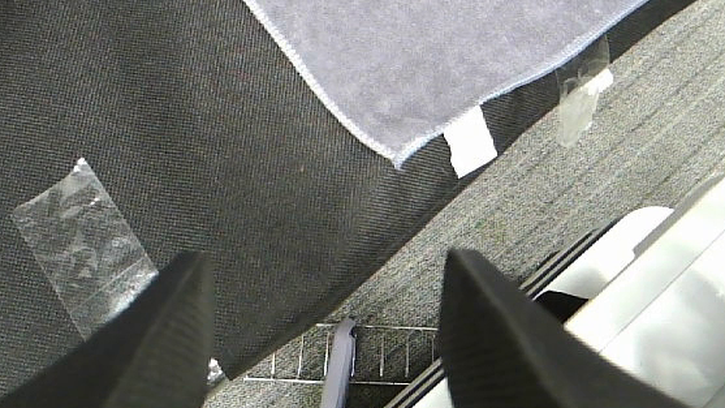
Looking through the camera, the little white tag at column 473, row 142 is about 14 inches away.
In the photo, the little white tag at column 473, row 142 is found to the right of the gripper.
